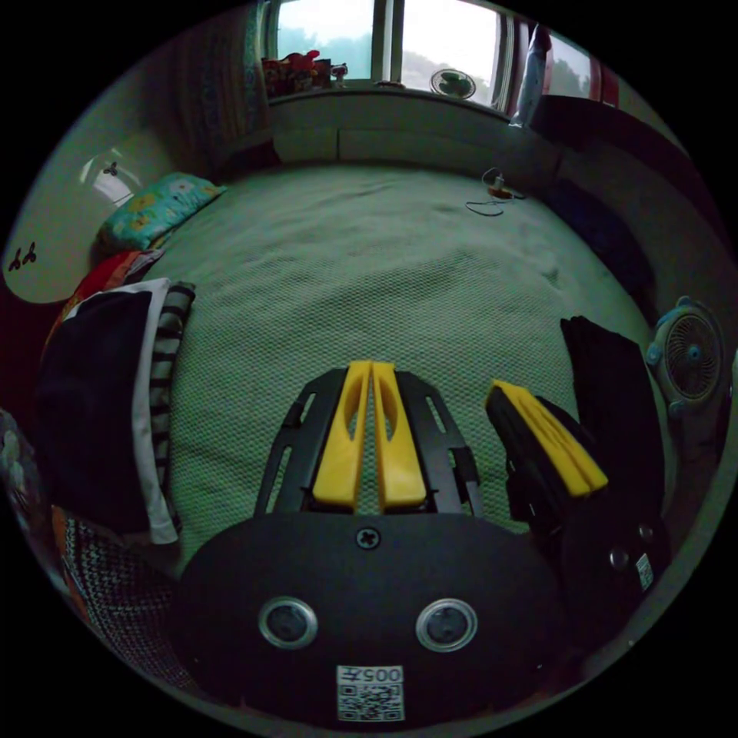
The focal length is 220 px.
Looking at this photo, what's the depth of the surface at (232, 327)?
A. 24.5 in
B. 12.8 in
B. 12.8 in
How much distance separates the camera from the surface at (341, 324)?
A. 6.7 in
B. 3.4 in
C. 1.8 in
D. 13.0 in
D. 13.0 in
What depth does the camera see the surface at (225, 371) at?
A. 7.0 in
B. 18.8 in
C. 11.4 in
C. 11.4 in
